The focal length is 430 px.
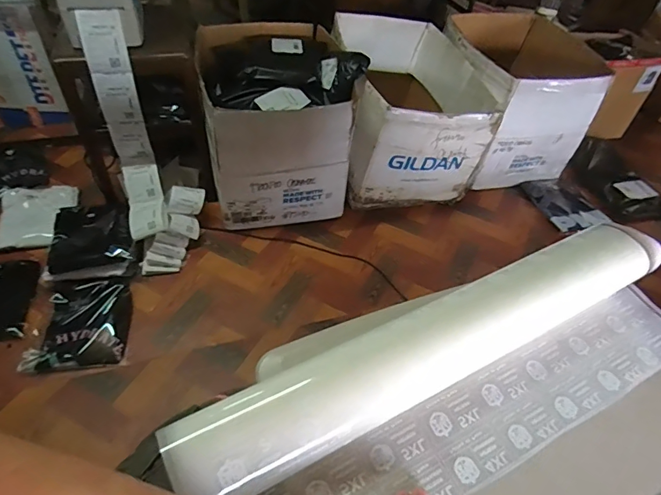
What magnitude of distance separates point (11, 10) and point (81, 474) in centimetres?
182.1

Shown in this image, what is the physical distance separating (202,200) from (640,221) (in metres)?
1.536

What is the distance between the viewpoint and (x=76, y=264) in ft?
3.990

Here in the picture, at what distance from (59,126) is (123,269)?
873mm

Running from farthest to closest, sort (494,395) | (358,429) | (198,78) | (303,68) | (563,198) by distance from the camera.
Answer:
1. (563,198)
2. (303,68)
3. (198,78)
4. (494,395)
5. (358,429)

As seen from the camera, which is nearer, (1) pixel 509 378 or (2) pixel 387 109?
(1) pixel 509 378

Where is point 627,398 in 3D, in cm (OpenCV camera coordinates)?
(31.7, 16.2, 46.2)

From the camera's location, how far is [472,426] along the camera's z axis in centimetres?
43.8

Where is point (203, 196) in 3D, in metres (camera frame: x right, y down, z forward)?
(-0.410, -0.164, 1.394)

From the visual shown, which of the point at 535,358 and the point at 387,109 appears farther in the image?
the point at 387,109

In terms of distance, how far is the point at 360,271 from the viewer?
4.483 ft

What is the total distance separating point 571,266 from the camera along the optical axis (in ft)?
1.643

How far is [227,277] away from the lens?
4.393ft

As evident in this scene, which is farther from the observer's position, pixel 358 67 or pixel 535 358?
pixel 358 67

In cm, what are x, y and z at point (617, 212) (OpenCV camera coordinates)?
(104.0, -12.6, 156.9)

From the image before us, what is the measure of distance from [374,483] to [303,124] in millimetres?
988

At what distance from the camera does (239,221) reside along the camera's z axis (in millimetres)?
1412

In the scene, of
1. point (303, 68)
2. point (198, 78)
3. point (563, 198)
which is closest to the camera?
point (198, 78)

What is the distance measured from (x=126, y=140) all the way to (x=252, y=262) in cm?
53.0

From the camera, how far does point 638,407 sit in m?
0.453

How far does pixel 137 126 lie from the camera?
4.192 feet

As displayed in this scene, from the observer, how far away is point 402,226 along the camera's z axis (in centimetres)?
150.2

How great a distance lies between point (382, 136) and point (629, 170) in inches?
44.44
